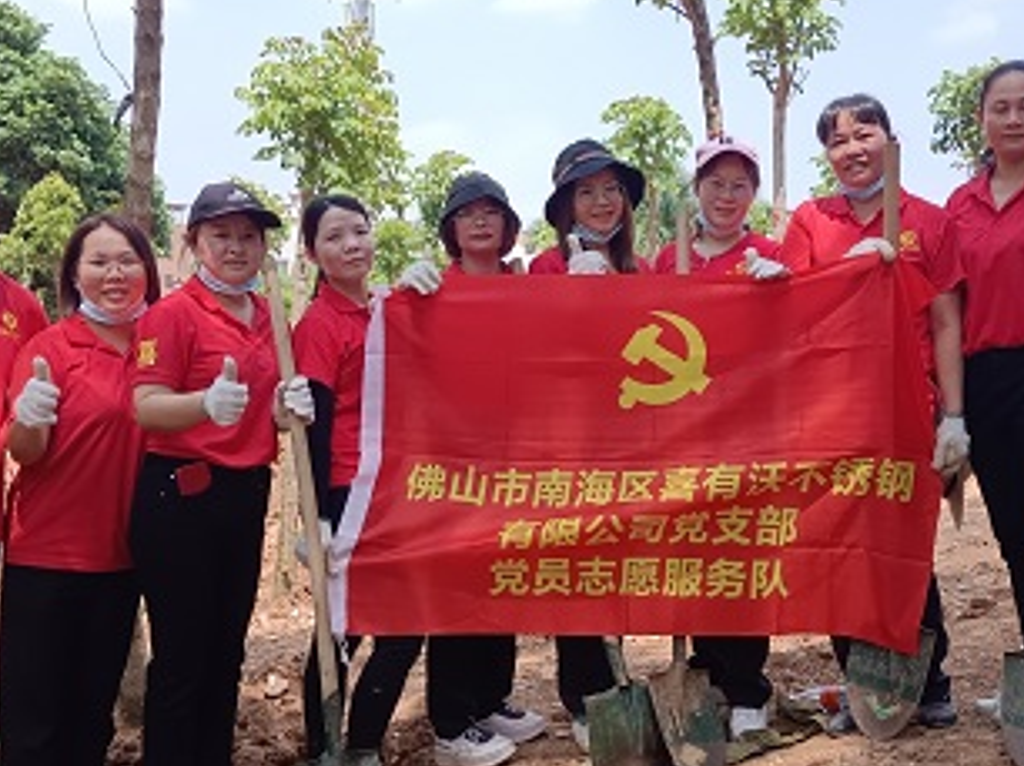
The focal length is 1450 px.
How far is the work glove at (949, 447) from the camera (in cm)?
348.0
